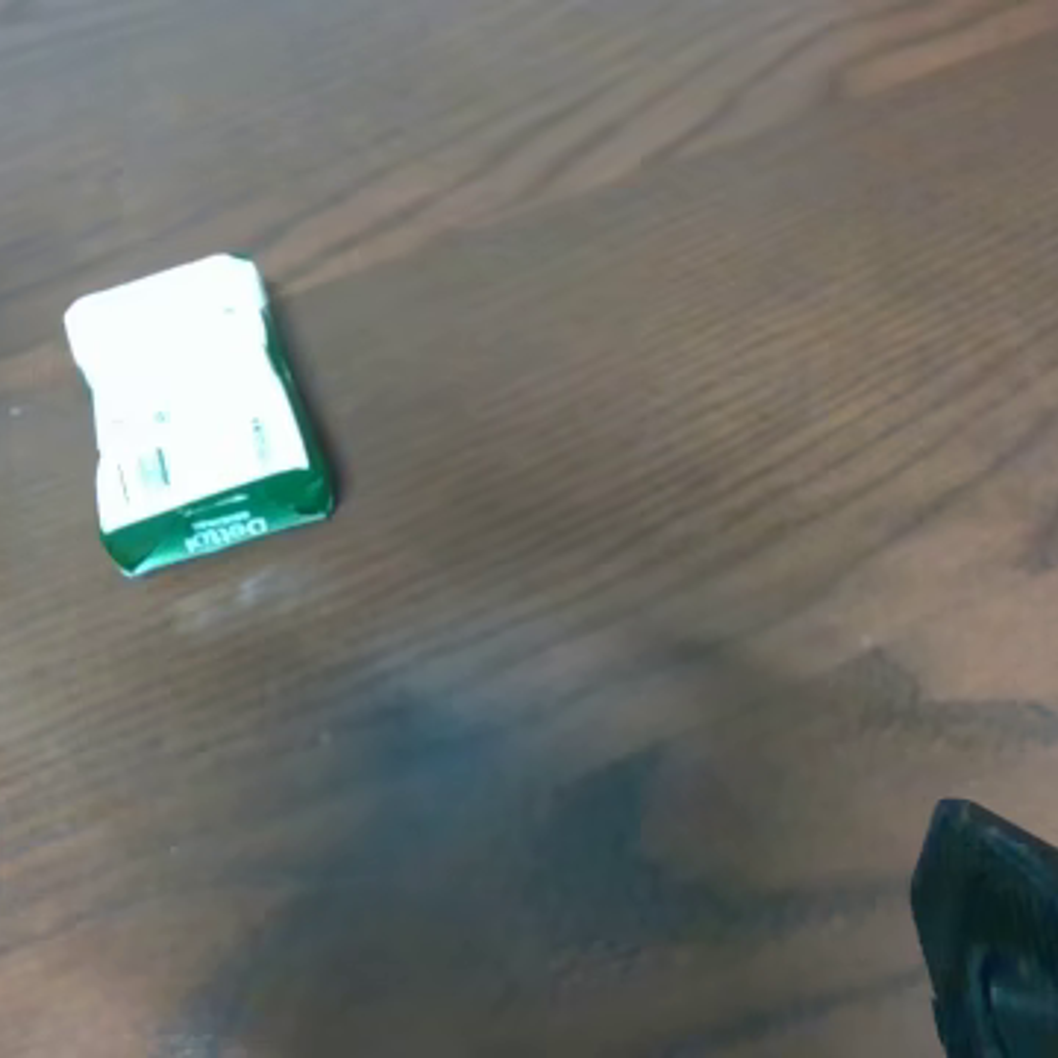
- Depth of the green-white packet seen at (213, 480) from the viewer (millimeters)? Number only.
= 233
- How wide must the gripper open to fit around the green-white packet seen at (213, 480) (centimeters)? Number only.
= 5.3
